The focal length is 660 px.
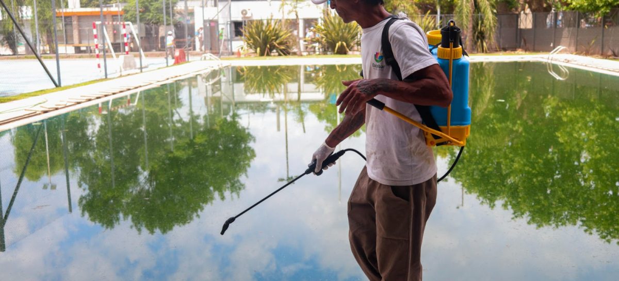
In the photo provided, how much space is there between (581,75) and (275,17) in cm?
2709

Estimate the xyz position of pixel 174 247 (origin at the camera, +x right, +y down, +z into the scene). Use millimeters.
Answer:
(-957, 759, 4637)

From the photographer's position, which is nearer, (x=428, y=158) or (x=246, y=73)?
(x=428, y=158)

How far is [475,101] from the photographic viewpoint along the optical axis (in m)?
12.5

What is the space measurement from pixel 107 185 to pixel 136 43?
2168cm

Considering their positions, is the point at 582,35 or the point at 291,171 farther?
the point at 582,35

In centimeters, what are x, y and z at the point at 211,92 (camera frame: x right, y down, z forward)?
(-239, -118, 1592)

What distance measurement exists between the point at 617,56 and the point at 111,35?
69.8 ft

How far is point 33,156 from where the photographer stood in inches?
316

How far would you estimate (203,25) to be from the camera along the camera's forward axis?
30.3 m

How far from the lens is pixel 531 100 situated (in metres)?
12.5

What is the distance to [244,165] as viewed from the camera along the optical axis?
728cm

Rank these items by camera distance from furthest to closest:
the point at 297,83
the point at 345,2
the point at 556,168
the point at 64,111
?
the point at 297,83, the point at 64,111, the point at 556,168, the point at 345,2

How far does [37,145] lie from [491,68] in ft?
55.2

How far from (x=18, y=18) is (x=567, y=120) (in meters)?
12.0

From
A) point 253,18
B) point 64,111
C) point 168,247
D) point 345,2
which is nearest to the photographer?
point 345,2

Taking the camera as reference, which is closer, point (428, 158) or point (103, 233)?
point (428, 158)

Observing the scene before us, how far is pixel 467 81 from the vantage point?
2758 mm

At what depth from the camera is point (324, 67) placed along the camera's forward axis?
2484cm

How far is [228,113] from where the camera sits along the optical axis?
1176 cm

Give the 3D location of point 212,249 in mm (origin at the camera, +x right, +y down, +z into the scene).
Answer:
(-681, 766, 4594)

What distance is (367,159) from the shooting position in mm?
2986

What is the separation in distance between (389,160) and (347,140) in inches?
238
